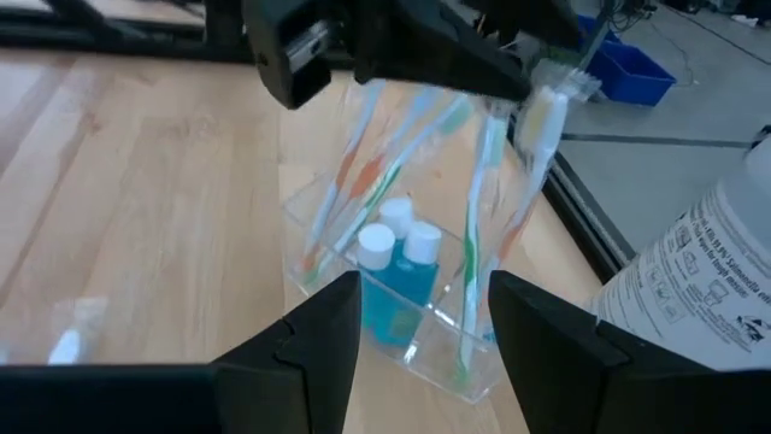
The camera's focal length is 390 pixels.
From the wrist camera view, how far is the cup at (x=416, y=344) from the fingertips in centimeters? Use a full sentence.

The straight-line distance between the gripper tips and the cup at (x=416, y=344) is 19.2 cm.

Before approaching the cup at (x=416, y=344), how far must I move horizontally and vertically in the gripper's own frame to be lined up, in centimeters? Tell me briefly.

Go 1.1 cm to the right and 13.1 cm down.

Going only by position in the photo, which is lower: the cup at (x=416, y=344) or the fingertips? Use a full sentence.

In the photo, the cup at (x=416, y=344) appears lower than the fingertips.

